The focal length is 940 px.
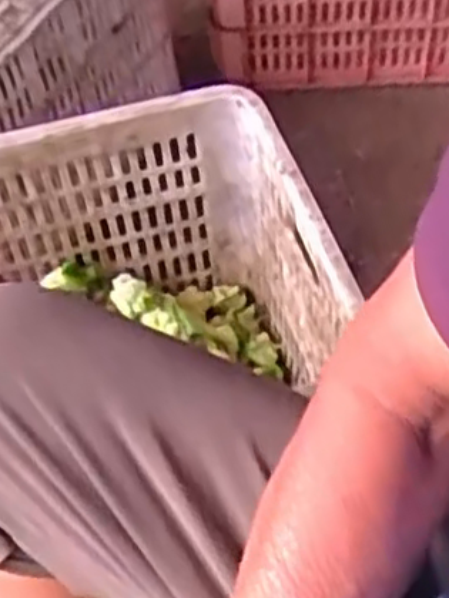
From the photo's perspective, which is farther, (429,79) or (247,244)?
(429,79)

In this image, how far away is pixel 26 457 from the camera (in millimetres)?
451

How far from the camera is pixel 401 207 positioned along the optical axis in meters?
1.206

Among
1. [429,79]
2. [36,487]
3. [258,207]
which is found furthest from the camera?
[429,79]

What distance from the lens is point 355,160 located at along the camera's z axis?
4.100ft

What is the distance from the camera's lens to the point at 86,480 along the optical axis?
43.9cm

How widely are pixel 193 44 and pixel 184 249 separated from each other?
0.492 metres

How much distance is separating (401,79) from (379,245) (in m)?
0.296

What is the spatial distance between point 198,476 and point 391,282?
13.4cm

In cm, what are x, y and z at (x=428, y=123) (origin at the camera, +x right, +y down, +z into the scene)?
(28.0, -24.0, 129.3)

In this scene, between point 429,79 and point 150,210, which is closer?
point 150,210

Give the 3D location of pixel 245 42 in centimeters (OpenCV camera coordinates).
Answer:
(3.0, -34.5, 129.5)

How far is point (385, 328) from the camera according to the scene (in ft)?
1.226

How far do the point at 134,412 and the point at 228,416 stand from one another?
45mm

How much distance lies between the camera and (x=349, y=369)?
14.60 inches

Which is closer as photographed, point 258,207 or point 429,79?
point 258,207

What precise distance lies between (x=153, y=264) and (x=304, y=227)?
0.958 feet

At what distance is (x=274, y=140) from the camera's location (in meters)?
0.822

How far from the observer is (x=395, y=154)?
1.259m

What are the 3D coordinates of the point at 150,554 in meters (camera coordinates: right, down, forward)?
(-0.034, 0.118, 0.431)

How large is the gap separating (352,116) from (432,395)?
993mm

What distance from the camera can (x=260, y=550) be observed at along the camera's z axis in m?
0.367

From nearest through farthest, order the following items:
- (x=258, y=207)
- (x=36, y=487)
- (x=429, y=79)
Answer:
1. (x=36, y=487)
2. (x=258, y=207)
3. (x=429, y=79)
